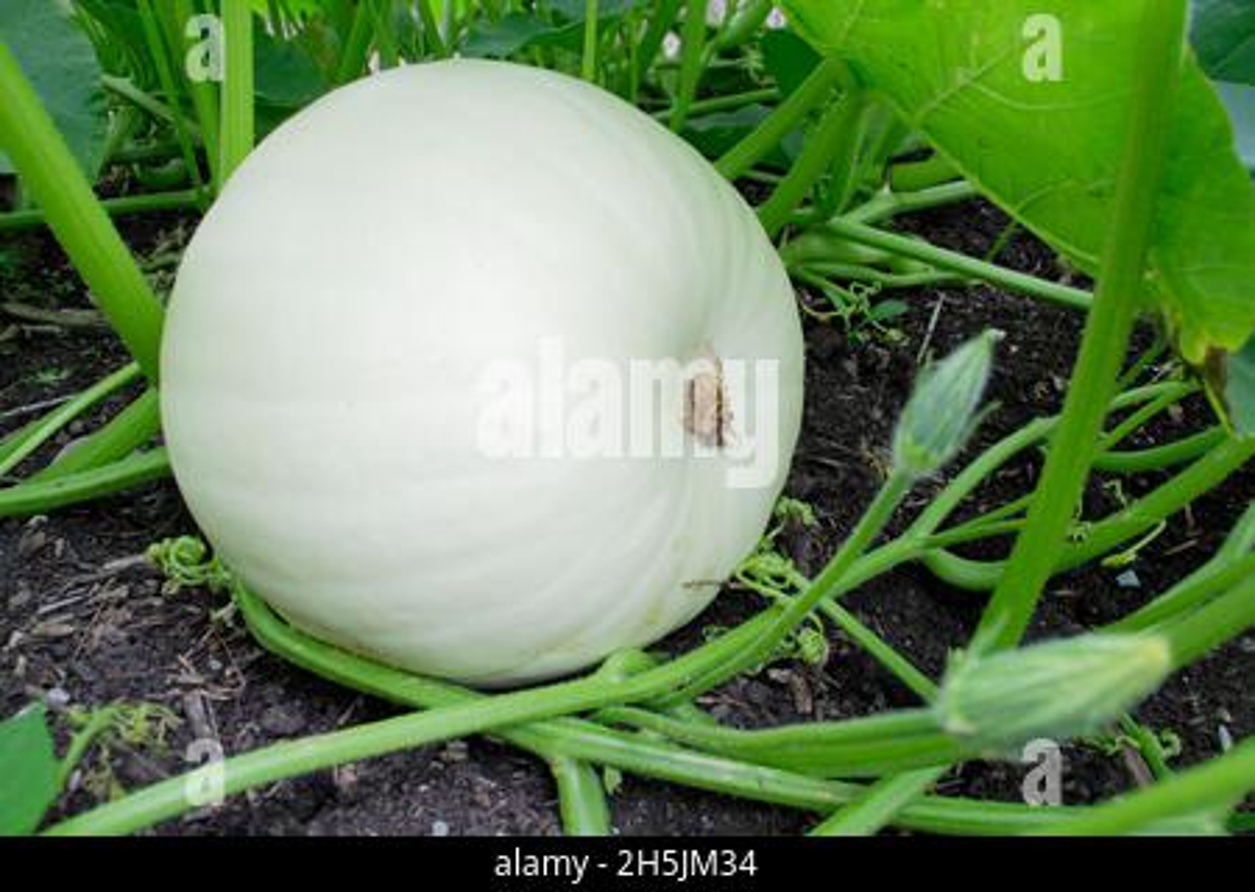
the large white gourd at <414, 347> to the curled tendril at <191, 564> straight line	7.6 in.
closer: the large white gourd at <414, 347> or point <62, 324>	The large white gourd at <414, 347>.
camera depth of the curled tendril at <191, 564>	42.4 in.
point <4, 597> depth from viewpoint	42.0 in.
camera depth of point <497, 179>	38.5 in.
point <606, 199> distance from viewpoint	39.0 in.
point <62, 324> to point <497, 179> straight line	16.0 in.
